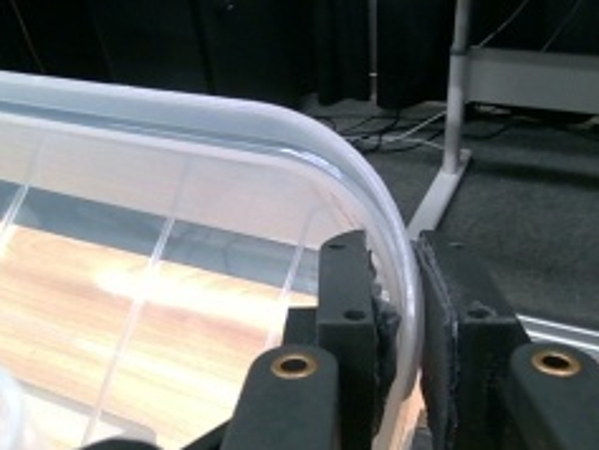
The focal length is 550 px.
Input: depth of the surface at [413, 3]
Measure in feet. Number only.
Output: 5.8
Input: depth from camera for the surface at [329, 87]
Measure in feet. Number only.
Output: 6.7
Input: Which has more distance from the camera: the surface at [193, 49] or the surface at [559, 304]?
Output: surface at [193, 49]
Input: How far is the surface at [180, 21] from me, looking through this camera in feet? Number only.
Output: 4.5
